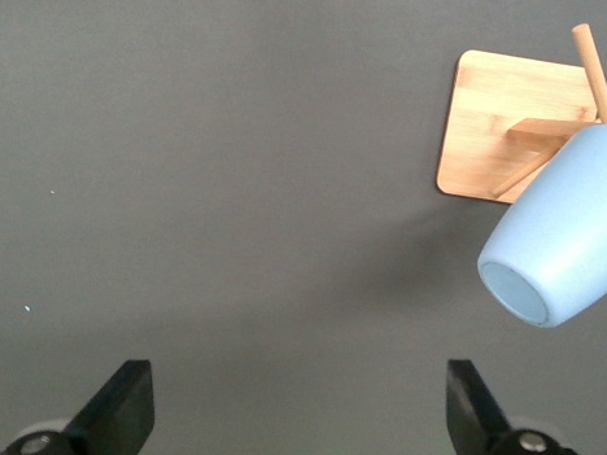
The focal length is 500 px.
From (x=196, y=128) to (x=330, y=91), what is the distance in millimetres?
161

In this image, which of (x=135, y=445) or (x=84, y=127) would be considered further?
(x=84, y=127)

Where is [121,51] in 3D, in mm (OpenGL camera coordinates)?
(-210, 203, -573)

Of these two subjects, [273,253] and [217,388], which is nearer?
[273,253]

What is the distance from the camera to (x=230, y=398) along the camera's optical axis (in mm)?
652

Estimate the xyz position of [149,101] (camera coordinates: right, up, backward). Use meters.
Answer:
(-0.178, 0.147, -0.582)

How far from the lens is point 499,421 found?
4.55 inches

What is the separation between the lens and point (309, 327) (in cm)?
62.3

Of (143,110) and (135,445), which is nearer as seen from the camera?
(135,445)

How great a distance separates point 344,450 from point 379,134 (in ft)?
1.321

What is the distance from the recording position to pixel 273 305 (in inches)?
24.45

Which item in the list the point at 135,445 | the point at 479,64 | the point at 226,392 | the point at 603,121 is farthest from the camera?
the point at 226,392

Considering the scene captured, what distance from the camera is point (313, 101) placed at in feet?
1.857

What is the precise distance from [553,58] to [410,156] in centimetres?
18.9

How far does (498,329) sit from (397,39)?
363 mm

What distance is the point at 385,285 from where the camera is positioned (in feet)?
1.981

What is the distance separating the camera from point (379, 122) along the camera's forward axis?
1.852 ft

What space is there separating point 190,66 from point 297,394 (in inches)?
16.51

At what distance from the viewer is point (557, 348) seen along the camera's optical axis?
1.976 feet

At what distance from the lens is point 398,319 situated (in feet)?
2.006

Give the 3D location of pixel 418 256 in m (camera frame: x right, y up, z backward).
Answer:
(0.136, -0.033, -0.593)

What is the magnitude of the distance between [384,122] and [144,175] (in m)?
0.289

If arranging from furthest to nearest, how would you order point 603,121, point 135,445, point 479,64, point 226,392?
point 226,392, point 479,64, point 603,121, point 135,445
